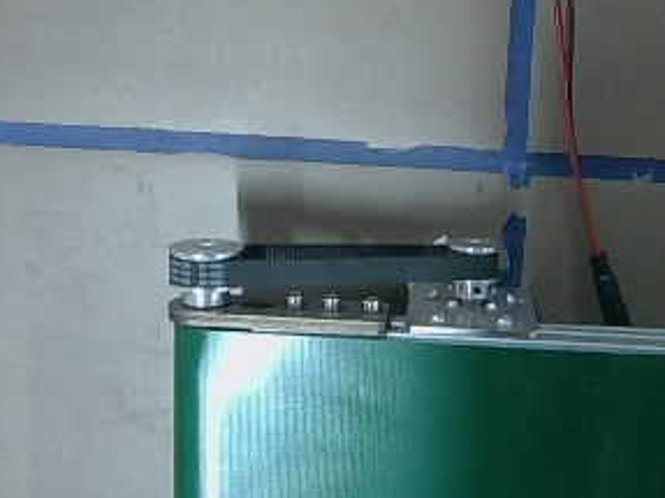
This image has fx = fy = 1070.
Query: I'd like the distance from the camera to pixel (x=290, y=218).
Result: 461mm.
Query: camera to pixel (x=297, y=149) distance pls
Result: 454mm.
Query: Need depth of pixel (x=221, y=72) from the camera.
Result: 450mm.
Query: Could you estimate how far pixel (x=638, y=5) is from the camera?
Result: 423mm.
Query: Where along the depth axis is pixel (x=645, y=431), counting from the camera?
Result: 387mm.
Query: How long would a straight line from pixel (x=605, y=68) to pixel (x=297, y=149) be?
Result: 132mm.
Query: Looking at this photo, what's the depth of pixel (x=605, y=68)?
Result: 430mm.
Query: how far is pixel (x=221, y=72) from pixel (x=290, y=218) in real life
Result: 68mm.
